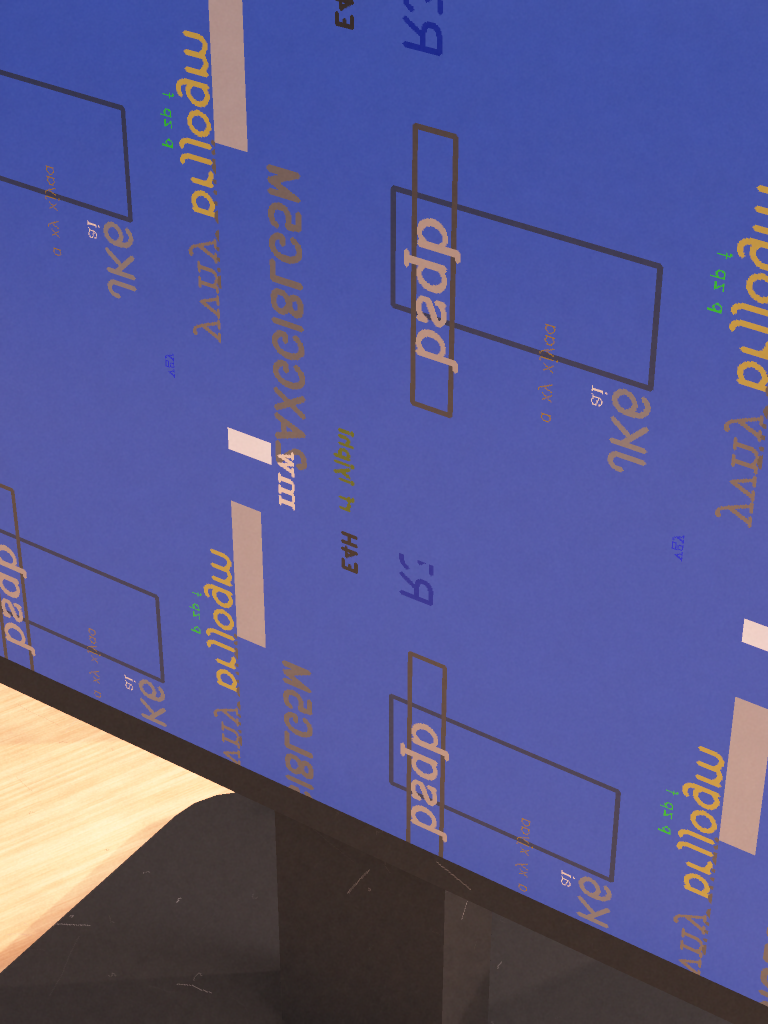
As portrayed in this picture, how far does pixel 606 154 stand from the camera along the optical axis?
1.400ft

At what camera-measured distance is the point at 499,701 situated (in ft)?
1.694

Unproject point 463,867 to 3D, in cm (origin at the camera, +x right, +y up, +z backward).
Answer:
(2.0, -8.9, -55.3)

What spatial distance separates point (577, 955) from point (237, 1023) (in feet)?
0.344

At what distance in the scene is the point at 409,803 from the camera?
1.812 feet

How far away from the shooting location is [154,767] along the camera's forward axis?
2.479ft

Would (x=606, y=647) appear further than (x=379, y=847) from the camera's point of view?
No

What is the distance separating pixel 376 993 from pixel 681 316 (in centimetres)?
25.6

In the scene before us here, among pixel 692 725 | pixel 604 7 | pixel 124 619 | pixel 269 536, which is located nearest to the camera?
pixel 604 7

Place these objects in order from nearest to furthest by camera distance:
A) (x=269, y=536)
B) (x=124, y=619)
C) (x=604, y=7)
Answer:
(x=604, y=7) < (x=269, y=536) < (x=124, y=619)

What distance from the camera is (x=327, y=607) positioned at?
0.535 meters

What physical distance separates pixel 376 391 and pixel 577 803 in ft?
0.358

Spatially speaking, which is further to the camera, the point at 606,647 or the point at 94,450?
the point at 94,450

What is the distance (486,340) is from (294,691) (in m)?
0.130

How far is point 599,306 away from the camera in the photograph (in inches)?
17.52

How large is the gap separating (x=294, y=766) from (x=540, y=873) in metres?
0.074

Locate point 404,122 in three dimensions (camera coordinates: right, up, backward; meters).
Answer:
(0.004, 0.080, -0.451)

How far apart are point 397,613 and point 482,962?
140 millimetres

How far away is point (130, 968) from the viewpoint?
0.664 m

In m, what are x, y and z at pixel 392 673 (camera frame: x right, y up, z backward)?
(0.002, -0.039, -0.533)

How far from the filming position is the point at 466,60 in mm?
435

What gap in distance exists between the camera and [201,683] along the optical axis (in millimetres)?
577
